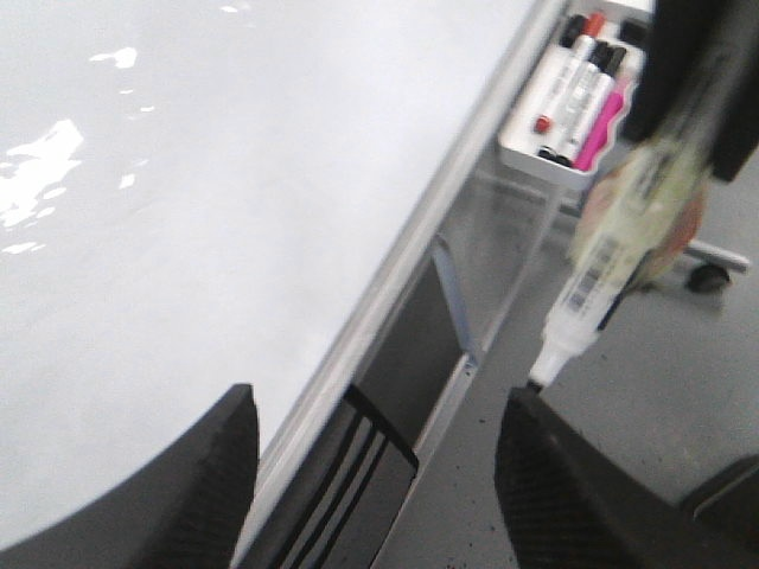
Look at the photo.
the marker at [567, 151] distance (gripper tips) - 43.5 centimeters.
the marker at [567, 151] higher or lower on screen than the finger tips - Higher.
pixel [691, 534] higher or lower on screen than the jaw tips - Lower.
